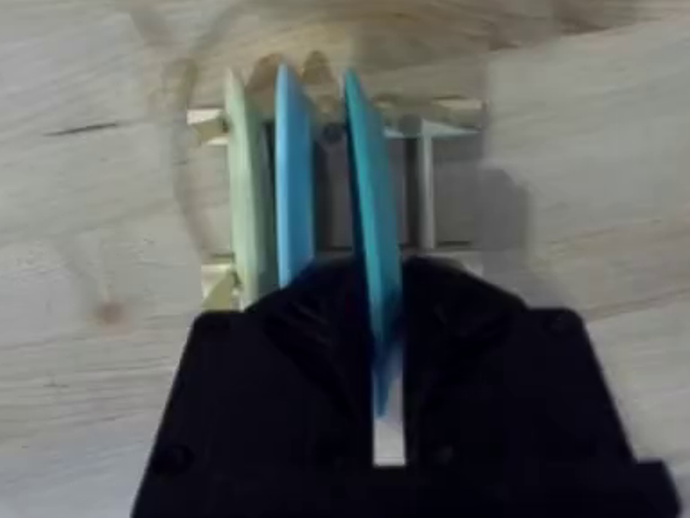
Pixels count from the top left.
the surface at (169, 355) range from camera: 32 cm
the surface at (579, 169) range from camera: 30 cm
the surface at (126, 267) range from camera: 31 cm
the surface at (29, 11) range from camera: 28 cm
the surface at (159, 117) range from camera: 29 cm
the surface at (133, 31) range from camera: 29 cm
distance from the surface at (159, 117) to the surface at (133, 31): 4 cm
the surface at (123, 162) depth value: 30 cm
